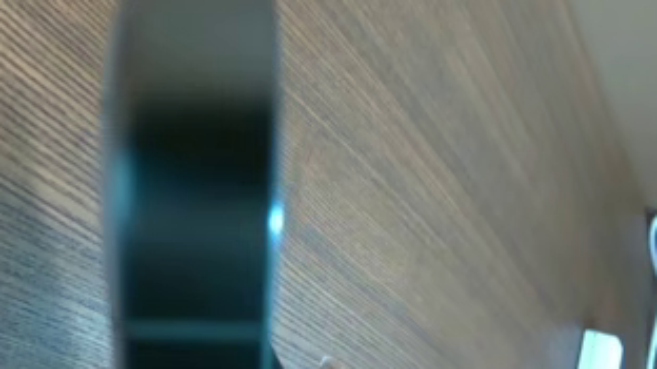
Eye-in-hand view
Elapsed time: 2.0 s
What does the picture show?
A blurry, dark, glossy object is close to the camera over a brown wood-grain surface, with a small white object and a white cord-like shape at the lower right.
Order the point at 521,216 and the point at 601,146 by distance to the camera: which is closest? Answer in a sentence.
Of the point at 521,216 and the point at 601,146, the lower depth value goes to the point at 521,216.
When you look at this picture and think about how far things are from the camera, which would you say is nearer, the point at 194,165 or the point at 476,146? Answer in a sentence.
Between the point at 476,146 and the point at 194,165, the nearer to the camera turns out to be the point at 194,165.
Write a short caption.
A dark, shiny object blurs past in front of a wood-grain surface.
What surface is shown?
A brown wood-grain surface
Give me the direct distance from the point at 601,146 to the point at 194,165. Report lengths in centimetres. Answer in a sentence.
The distance from the point at 601,146 to the point at 194,165 is 74.1 centimeters.
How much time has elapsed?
The elapsed time is 2.0 s.
